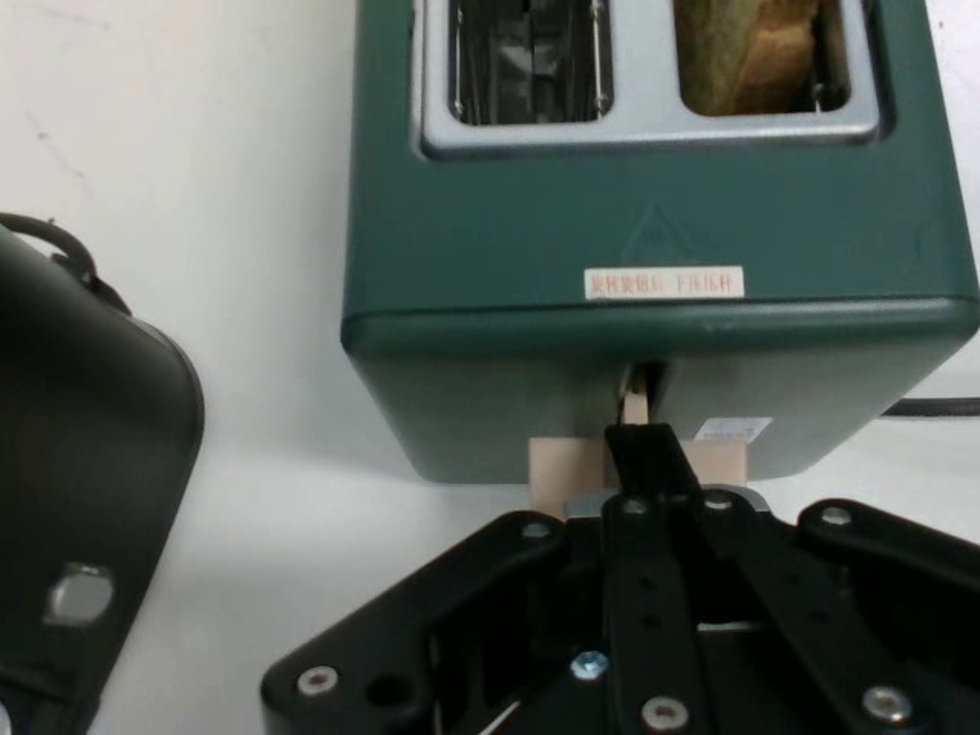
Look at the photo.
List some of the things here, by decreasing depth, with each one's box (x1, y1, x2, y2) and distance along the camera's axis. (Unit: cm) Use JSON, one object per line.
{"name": "bread slice", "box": [675, 0, 821, 116], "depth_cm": 21.0}
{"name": "green toaster", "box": [341, 0, 980, 482], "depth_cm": 18.3}

